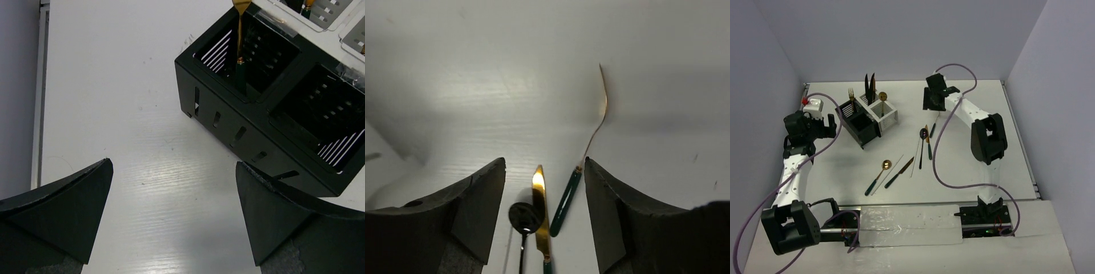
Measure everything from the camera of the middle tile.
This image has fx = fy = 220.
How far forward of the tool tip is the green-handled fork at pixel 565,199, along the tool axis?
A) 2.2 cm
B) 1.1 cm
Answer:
A
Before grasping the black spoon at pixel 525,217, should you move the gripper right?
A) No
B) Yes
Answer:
A
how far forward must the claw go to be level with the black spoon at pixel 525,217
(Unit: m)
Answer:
0.006 m
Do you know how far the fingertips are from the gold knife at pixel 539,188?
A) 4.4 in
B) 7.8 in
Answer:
A
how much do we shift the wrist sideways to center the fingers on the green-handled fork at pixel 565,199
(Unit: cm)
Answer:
right by 2.0 cm
